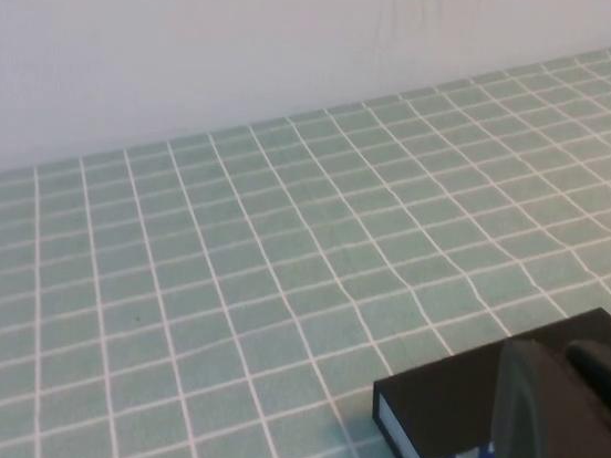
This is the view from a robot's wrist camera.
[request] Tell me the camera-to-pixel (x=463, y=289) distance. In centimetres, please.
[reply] 53.8
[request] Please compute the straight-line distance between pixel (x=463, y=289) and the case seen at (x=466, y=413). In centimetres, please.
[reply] 16.2
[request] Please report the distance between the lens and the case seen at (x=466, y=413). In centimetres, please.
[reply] 39.1
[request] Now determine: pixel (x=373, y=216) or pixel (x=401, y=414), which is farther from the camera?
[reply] pixel (x=373, y=216)
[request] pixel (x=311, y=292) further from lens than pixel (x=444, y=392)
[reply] yes
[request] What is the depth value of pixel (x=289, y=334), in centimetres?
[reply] 50.8
